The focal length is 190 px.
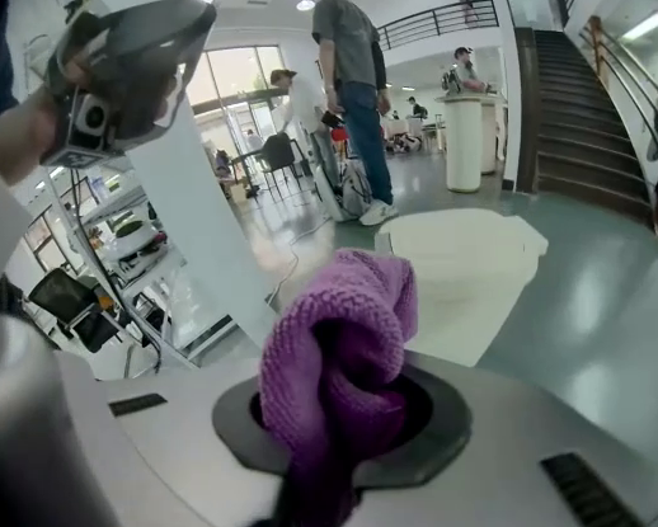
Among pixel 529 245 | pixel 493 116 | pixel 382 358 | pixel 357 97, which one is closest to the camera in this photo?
pixel 382 358

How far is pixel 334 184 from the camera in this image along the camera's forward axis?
54.55 inches

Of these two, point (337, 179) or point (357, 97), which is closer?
point (357, 97)

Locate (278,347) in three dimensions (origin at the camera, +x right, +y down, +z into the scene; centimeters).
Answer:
(-1.9, 3.1, 6.8)

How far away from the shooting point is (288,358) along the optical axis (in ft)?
0.22

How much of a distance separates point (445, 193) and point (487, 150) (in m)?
0.80

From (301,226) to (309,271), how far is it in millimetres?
631

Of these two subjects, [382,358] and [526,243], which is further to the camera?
[526,243]

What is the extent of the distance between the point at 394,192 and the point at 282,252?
1.14 m

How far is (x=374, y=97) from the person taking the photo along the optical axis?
0.91 meters

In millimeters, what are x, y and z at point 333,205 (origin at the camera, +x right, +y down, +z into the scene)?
(28, -428, 1366)

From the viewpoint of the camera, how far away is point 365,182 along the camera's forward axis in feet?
4.08

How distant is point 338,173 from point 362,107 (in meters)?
0.56

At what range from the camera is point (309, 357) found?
0.226 ft

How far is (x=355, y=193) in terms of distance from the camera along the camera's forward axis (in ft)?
4.21

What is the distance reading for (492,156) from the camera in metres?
1.38

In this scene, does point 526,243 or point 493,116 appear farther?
point 493,116

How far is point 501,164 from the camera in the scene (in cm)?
163.6

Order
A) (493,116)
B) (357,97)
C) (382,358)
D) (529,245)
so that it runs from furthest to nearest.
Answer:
(493,116) → (357,97) → (529,245) → (382,358)

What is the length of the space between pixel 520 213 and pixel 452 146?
69.9cm

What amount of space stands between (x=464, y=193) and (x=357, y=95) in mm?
1105

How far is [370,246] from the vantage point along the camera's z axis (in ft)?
3.50

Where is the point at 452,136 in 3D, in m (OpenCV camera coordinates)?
(0.898, -0.940, 1.072)
